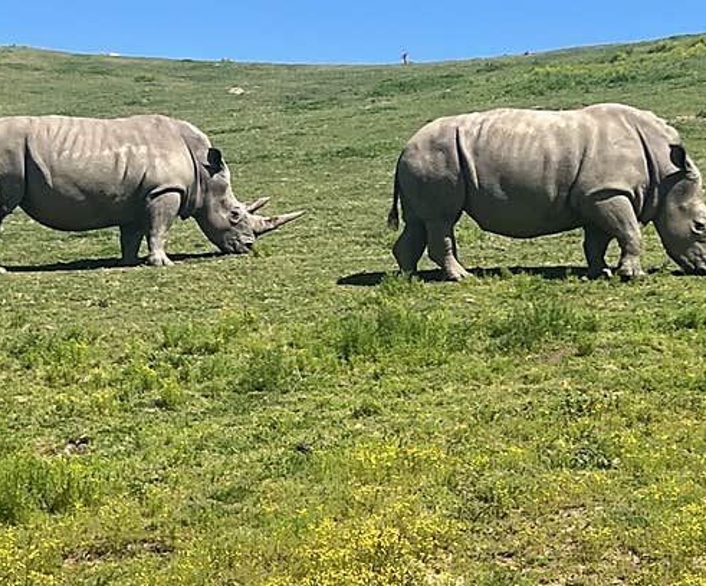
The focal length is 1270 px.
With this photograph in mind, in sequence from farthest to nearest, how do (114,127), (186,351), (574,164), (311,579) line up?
(114,127)
(574,164)
(186,351)
(311,579)

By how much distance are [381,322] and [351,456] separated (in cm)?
423

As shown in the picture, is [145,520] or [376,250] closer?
[145,520]

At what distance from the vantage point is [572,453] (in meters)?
10.5

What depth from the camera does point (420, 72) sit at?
62786 mm

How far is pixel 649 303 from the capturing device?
1632 cm

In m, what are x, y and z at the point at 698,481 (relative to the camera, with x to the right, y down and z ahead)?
(2.65, 1.45, 9.76)

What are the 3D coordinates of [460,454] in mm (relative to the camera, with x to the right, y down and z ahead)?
(905, 1360, 10626)

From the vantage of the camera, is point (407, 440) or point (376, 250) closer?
point (407, 440)

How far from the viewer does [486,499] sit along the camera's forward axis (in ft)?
31.9

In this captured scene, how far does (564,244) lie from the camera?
2356 cm

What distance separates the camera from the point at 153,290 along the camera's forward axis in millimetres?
18938

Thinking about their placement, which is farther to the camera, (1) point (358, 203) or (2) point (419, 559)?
(1) point (358, 203)

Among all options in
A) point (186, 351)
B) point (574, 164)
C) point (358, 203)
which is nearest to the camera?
point (186, 351)

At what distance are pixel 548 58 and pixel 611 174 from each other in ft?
151

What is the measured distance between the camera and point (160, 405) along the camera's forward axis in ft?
41.8

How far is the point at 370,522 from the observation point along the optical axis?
30.1ft

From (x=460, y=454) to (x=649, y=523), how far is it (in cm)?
203

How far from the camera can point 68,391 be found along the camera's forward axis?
13104 mm

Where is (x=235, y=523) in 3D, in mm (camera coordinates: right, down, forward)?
(-884, 1730, 9421)

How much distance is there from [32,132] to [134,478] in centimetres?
1160

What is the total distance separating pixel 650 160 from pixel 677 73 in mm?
31319

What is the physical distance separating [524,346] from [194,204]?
984cm
